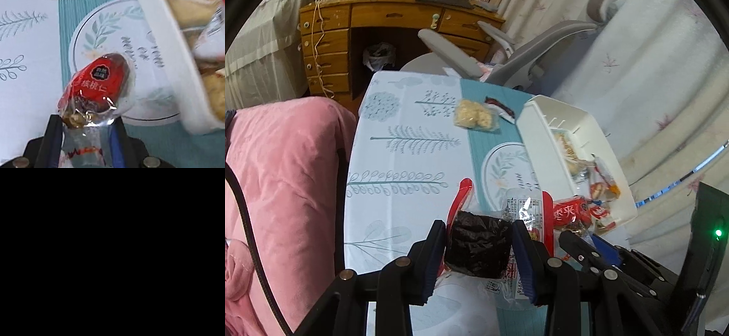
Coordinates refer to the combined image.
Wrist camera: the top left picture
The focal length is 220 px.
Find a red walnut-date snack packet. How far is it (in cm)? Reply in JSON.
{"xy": [98, 84], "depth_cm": 11.6}
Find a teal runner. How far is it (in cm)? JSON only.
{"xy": [95, 18], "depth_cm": 32.5}
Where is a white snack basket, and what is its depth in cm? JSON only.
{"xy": [159, 4], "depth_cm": 22.6}
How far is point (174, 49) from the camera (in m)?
0.218
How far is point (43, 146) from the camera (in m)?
0.088
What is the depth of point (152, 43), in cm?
29.5
